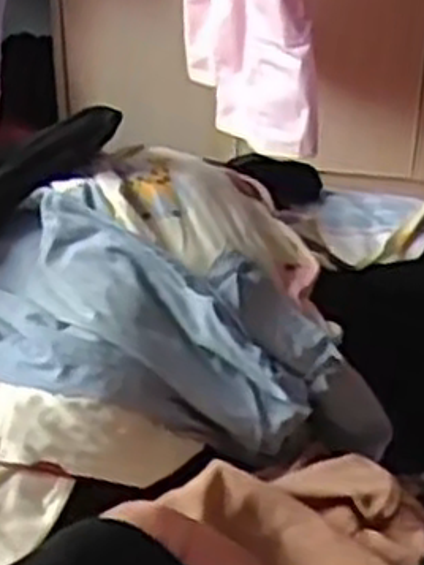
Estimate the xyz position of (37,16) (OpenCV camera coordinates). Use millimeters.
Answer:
(-342, -519, 2028)

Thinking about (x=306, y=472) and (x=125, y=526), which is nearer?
(x=125, y=526)

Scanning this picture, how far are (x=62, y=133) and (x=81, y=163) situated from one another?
3.4cm

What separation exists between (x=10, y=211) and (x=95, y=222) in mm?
99

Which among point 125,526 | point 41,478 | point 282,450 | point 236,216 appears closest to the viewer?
point 125,526

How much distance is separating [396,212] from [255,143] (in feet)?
1.559

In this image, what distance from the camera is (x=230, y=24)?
5.197 ft

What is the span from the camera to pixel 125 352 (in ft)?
2.667

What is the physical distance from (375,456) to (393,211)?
44.1 centimetres

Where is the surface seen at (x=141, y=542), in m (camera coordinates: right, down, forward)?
(-0.018, 0.066, 0.281)

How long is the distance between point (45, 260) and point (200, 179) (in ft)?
0.567

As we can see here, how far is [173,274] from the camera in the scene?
848 mm

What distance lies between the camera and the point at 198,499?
764mm

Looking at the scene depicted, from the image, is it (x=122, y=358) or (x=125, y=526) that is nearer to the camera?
(x=125, y=526)

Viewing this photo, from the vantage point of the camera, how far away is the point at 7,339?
32.65 inches

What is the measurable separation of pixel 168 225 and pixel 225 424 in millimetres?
177

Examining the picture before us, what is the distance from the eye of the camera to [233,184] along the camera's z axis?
3.336 ft

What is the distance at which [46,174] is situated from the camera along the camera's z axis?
3.054 ft

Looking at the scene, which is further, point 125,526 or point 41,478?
point 41,478

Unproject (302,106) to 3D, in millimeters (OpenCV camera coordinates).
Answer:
(133, -257, 1544)

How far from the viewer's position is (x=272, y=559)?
747 millimetres

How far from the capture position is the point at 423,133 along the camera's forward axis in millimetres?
2070

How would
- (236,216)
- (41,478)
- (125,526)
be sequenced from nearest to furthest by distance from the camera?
(125,526) → (41,478) → (236,216)
